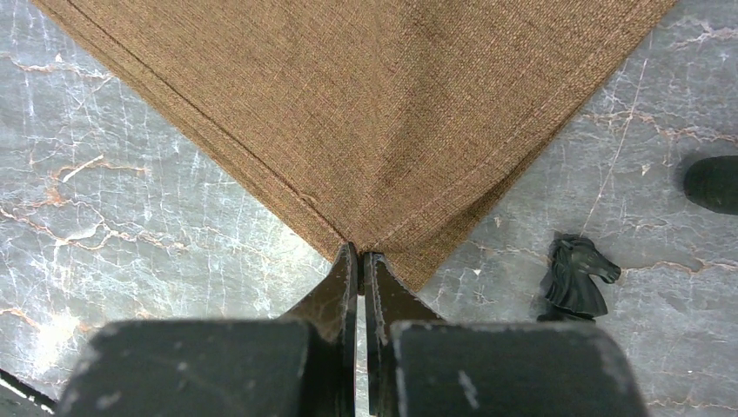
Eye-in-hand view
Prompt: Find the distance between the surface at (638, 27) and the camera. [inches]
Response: around 5.3 in

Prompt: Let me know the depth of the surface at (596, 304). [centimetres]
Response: around 14.2 cm

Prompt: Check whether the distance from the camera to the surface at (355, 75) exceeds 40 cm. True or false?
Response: false

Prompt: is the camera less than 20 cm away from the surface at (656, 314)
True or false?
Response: true

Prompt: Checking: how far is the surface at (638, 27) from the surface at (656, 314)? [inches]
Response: around 4.4 in

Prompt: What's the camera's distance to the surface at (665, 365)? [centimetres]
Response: around 15.2 cm

